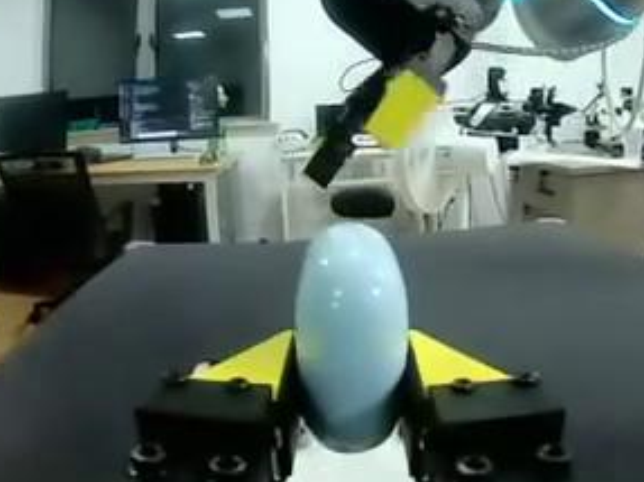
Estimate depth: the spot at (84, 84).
That's 280.1 centimeters.
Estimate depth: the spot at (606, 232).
That's 147.4 centimeters.
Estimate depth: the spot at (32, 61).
That's 269.7 centimeters.
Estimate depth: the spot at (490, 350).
That's 35.0 centimeters.
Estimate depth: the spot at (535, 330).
That's 37.3 centimeters.
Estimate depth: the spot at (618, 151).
That's 154.1 centimeters.
